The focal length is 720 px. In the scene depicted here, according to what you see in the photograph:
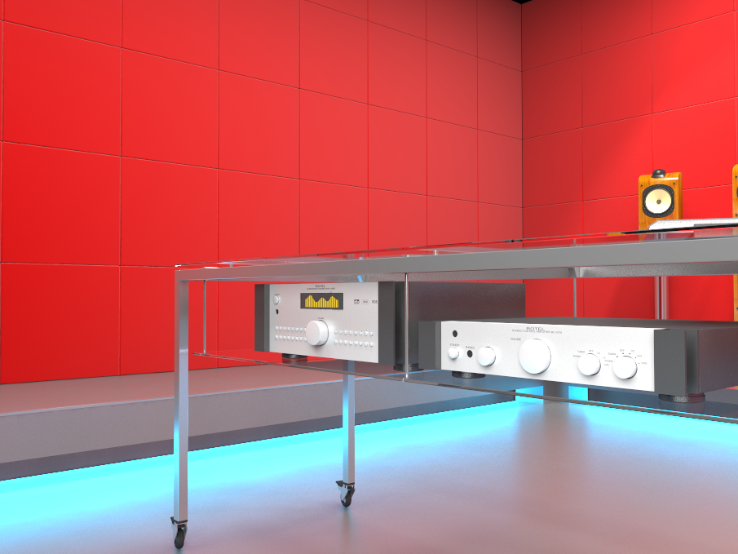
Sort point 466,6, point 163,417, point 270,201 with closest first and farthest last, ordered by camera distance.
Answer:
point 163,417
point 270,201
point 466,6

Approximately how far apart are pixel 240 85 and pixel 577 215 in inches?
97.5

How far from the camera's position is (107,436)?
95.9 inches

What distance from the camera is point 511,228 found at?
204 inches

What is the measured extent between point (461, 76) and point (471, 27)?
1.22 feet

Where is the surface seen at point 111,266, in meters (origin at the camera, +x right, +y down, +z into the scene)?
(-1.17, -0.05, 3.27)

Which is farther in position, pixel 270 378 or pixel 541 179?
pixel 541 179

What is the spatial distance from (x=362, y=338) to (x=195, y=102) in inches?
103

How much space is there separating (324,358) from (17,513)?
3.74ft

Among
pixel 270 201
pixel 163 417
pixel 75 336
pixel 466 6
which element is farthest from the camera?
pixel 466 6

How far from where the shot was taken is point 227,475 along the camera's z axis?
2.47 m

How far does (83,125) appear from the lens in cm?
320

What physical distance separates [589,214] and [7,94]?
3.53 meters

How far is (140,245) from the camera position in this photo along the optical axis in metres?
3.36

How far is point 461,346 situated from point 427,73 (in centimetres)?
382

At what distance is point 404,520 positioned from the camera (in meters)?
1.97

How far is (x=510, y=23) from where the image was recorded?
17.2 ft

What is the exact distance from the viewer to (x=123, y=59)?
3.33m

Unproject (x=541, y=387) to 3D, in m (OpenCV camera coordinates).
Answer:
(0.25, 0.16, 1.05)

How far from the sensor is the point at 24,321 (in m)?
3.02

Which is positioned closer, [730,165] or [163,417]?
[163,417]

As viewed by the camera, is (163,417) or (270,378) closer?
(163,417)

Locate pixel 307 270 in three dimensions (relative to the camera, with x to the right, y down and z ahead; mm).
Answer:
(-114, -12, 1345)
